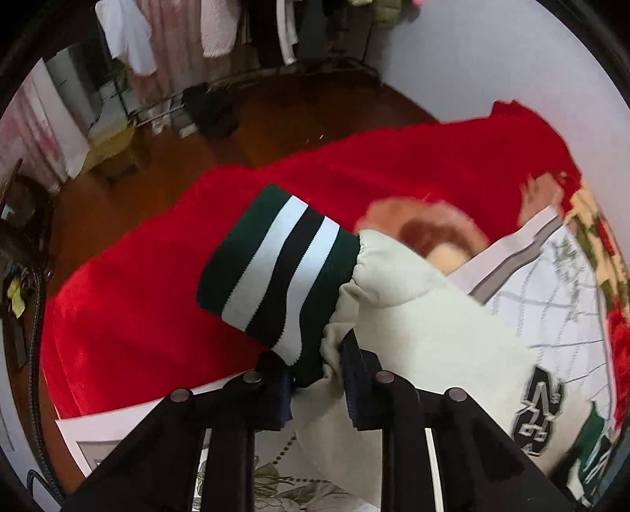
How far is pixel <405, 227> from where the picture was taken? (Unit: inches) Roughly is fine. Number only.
7
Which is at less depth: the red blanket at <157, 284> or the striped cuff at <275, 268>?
striped cuff
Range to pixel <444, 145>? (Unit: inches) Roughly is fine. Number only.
9
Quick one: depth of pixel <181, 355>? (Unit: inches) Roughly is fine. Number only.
5
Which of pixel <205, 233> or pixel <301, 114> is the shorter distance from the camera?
pixel <205, 233>
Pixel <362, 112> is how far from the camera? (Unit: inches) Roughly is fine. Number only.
36
